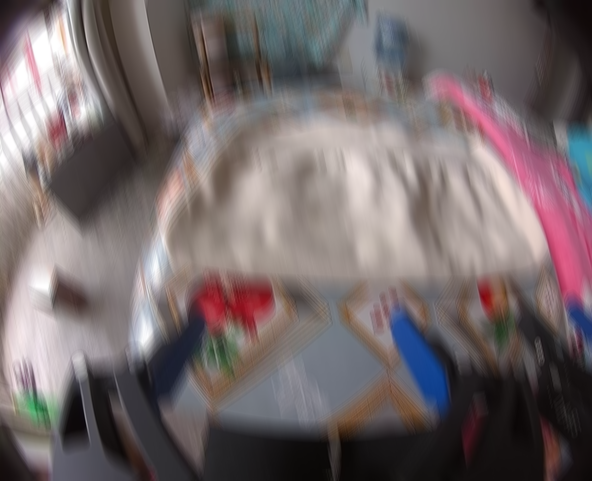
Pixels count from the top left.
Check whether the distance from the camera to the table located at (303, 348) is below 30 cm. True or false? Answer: true
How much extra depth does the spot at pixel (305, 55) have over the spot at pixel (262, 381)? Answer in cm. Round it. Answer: 110 cm
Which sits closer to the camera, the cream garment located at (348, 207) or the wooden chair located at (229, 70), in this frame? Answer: the cream garment
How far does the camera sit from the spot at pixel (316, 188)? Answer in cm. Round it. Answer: 23 cm
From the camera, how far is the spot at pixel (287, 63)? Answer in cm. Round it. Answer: 122 cm
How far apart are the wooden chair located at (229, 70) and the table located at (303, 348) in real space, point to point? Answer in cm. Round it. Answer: 131 cm
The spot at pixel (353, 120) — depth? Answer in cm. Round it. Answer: 28 cm
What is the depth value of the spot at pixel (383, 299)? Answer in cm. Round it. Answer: 19 cm
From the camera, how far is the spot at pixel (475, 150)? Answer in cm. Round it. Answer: 27 cm
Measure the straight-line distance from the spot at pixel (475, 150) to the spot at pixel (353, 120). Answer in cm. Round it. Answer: 23 cm
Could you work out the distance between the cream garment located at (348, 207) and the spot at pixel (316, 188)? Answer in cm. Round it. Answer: 4 cm
